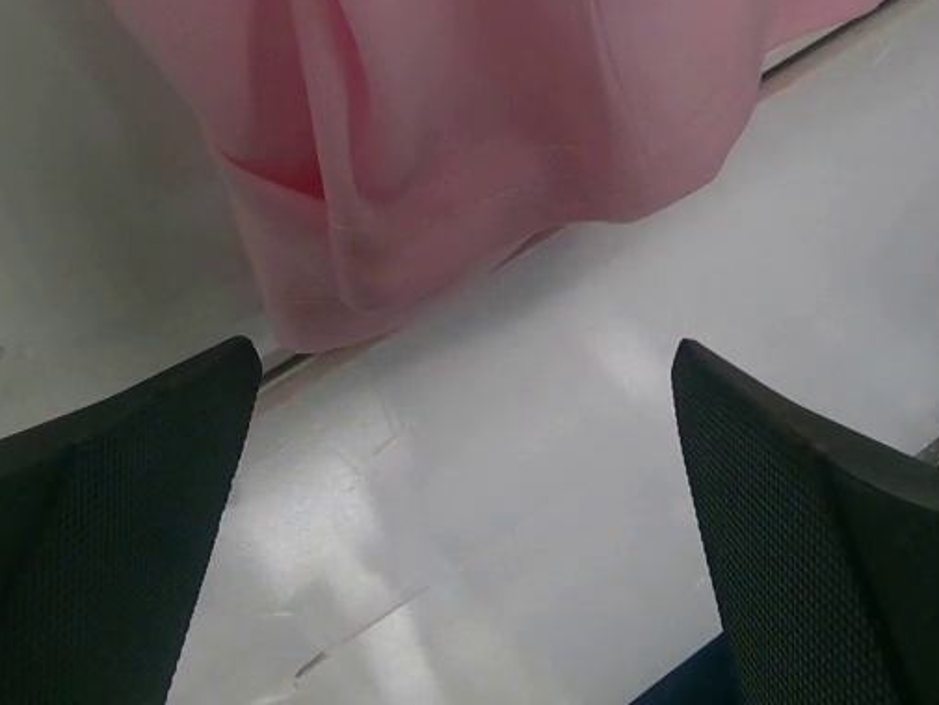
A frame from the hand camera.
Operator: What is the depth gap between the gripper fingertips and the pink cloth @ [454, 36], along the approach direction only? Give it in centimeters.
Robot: 3.3 cm
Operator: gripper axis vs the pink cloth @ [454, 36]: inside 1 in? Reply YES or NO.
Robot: NO
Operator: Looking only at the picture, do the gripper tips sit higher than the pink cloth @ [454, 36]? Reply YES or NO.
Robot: NO
